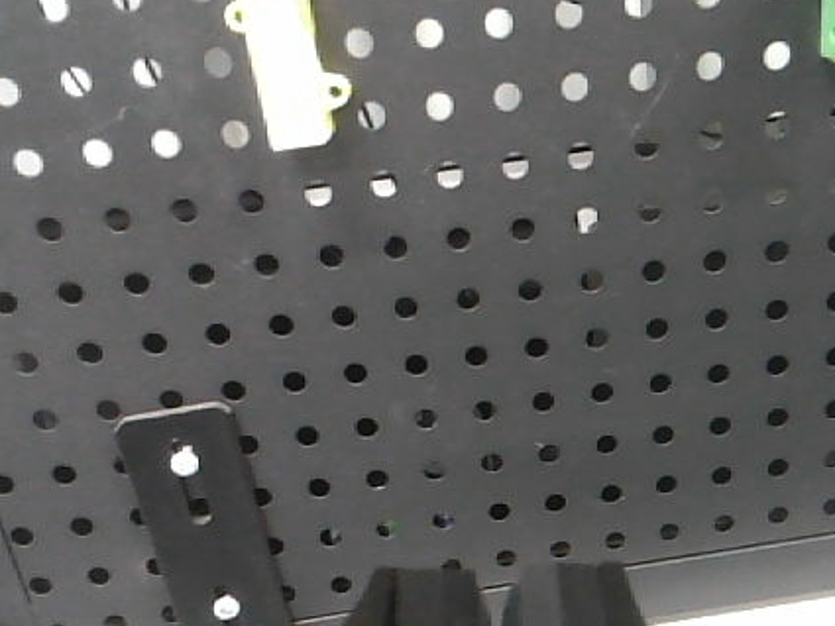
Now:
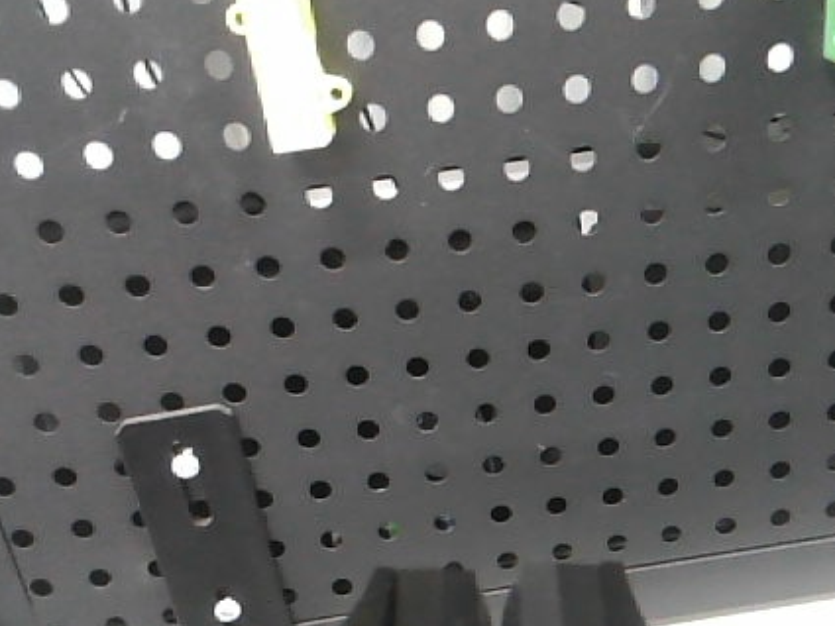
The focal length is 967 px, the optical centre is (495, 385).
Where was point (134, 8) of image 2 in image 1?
[134, 6]
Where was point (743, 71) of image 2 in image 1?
[740, 69]
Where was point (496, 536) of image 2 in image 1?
[494, 534]
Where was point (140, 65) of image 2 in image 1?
[139, 63]
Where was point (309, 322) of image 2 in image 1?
[308, 320]
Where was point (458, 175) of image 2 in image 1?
[457, 174]
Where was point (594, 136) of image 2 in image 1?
[592, 134]
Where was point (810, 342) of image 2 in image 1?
[808, 339]
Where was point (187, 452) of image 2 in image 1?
[186, 450]
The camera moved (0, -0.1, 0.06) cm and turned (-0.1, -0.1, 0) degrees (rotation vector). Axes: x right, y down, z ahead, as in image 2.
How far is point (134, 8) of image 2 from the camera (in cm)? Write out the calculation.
In image 1: (134, 6)
Lens distortion: small
Without the rotation = (134, 6) rotated by (0.1, 0.1, 0) degrees = (136, 4)
Disparity in y = 4 - 8 = -4 px, too small to triangulate
Depth by eye ≈ 21.1 cm
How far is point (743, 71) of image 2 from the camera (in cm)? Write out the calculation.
In image 1: (740, 69)
Lens distortion: small
Without the rotation = (740, 69) rotated by (0.1, 0.1, 0) degrees = (742, 67)
Disparity in y = 67 - 71 = -4 px, too small to triangulate
Depth by eye ≈ 22.5 cm
